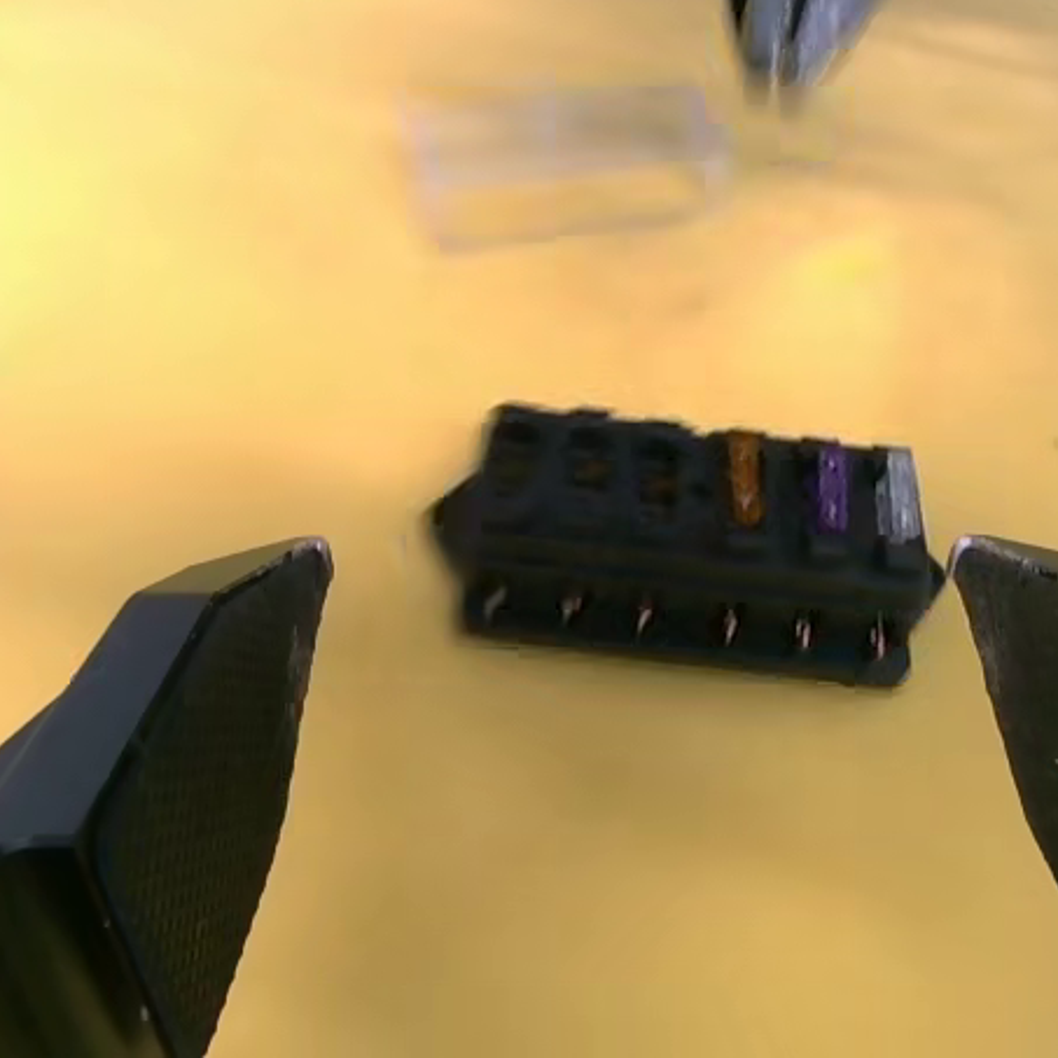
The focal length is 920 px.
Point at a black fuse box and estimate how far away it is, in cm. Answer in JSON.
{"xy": [746, 550], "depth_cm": 16.4}
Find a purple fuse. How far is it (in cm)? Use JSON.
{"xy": [832, 461], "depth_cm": 17.5}
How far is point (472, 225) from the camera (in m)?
0.254
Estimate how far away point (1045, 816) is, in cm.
8.4
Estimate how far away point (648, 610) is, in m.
0.174
